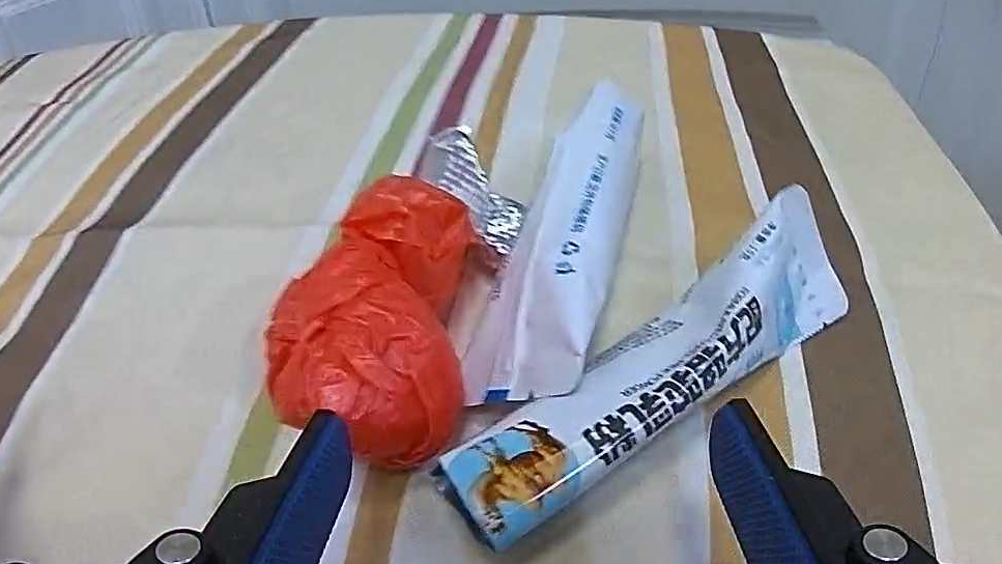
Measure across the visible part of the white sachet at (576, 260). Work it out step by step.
Real size ~ 2.9 cm
Edge pixels: (519, 233), (613, 278)
Apparent size = sqrt((613 - 519)**2 + (278 - 233)**2) = 104 px
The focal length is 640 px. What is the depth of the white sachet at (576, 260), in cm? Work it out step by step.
Distance from the camera = focal length * real size / apparent size = 640 * 2.9 / 104 = 17.8 cm
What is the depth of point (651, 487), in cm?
15.0
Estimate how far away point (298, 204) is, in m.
0.239
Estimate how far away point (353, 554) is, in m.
0.138
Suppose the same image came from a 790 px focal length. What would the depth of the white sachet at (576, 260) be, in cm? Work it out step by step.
Distance from the camera = focal length * real size / apparent size = 790 * 2.9 / 104 = 22.0 cm
